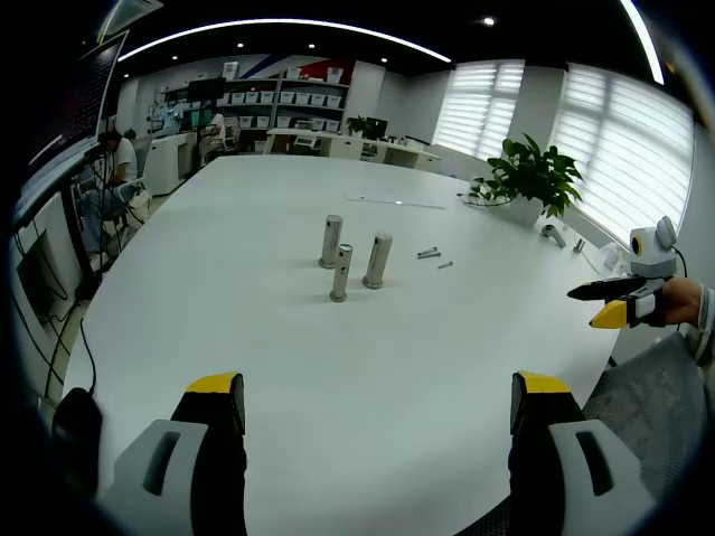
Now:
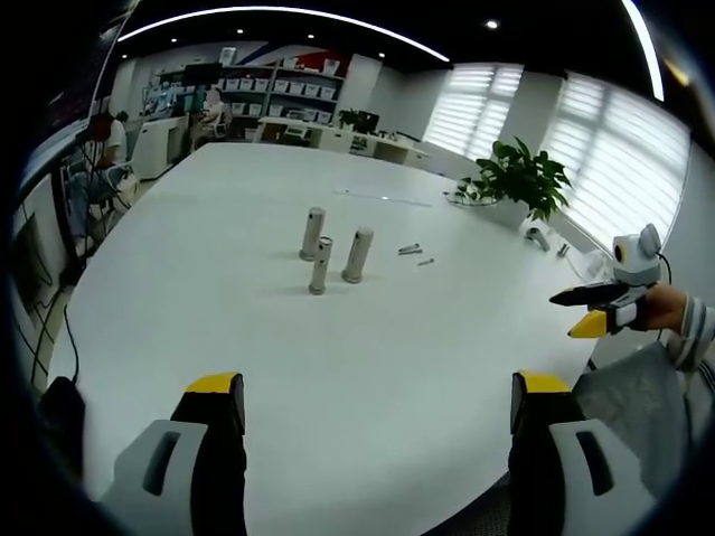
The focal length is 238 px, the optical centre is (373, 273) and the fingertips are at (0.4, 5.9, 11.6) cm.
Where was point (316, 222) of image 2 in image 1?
[334, 229]
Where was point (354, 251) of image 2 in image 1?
[373, 256]
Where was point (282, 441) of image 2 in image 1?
[296, 445]
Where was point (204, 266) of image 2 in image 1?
[222, 277]
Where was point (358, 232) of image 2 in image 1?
[377, 237]
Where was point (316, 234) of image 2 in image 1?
[334, 241]
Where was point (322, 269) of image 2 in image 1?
[343, 276]
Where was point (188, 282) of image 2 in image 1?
[206, 292]
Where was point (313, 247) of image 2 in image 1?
[333, 255]
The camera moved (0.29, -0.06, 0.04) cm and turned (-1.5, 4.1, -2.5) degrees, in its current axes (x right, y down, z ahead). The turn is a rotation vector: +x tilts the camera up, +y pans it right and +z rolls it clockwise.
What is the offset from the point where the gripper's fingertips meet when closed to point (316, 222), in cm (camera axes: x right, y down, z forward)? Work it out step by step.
Match in image 1: (334, 229)
Lens distortion: small
With the camera's turn undone = (334, 229) rotated by (1.5, -4.1, 2.5) degrees = (318, 220)
Shift in x = 318 - 316 = 2 px, too small to triangulate
Depth ≈ 26.5 cm
Right of the camera ≈ -6.7 cm
Down from the camera ≈ -5.9 cm
From the fingertips = (right, down, depth) - fingertips = (-6.7, -5.9, 26.5) - (0.4, 5.9, 11.6) = (-7.1, -11.8, 14.9) cm
Would closing now pinch that exact spot? no
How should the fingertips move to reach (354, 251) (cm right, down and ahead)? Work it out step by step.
Match in image 1: (373, 256)
Lens distortion: small
With the camera's turn undone = (373, 256) rotated by (1.5, -4.1, 2.5) degrees = (357, 249)
Shift in x = 357 - 354 = 3 px, too small to triangulate
Depth ≈ 26.2 cm
Right of the camera = (x - centre x) * depth / focal length = (354 - 373) * 26.2 / 238 = -2.1 cm
Down from the camera = (y - centre y) * depth / focal length = (251 - 273) * 26.2 / 238 = -2.4 cm
From the fingertips = (right, down, depth) - fingertips = (-2.1, -2.4, 26.2) - (0.4, 5.9, 11.6) = (-2.5, -8.3, 14.6) cm
Would closing now pinch that exact spot? no
